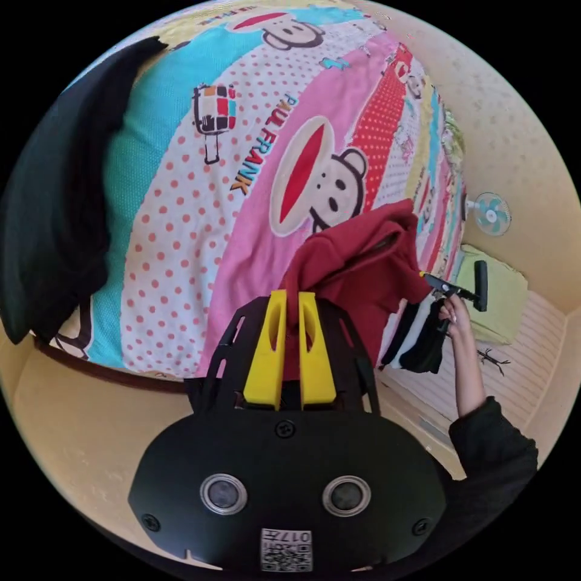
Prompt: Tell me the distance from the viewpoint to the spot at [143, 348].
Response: ~13.8 cm.

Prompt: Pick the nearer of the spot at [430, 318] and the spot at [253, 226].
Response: The spot at [253, 226].

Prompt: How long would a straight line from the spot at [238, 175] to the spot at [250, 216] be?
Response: ~4.5 cm.

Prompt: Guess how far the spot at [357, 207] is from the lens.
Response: ~23.7 cm.

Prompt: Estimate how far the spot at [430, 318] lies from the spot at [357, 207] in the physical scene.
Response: ~51.0 cm.

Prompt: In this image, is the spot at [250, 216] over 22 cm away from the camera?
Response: No.

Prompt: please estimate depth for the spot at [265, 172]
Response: ~15.3 cm.

